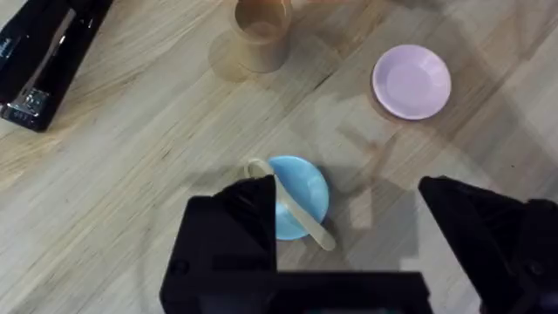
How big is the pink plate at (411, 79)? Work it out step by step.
True size ≈ 7.9 cm
Edge pixels: (384, 54), (439, 109)
Apparent size = sqrt((439 - 384)^2 + (109 - 54)^2) = 78 px
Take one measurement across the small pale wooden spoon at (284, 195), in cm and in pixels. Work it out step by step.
True size ≈ 10.9 cm
Edge pixels: (248, 161), (336, 244)
Apparent size = sqrt((336 - 248)^2 + (244 - 161)^2) = 121 px
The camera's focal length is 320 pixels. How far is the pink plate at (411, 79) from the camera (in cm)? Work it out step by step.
Depth = focal length * true size / apparent size = 320 * 7.9 / 78 = 32.4 cm
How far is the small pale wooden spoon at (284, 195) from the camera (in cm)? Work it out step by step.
Depth = focal length * true size / apparent size = 320 * 10.9 / 121 = 28.8 cm
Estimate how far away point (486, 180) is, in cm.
31.7
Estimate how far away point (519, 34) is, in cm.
34.4
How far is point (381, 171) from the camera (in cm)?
31.6
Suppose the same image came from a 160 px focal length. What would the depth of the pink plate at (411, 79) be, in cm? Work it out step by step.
Depth = focal length * true size / apparent size = 160 * 7.9 / 78 = 16.2 cm
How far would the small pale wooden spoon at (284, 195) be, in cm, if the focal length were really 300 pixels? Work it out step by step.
Depth = focal length * true size / apparent size = 300 * 10.9 / 121 = 27.0 cm
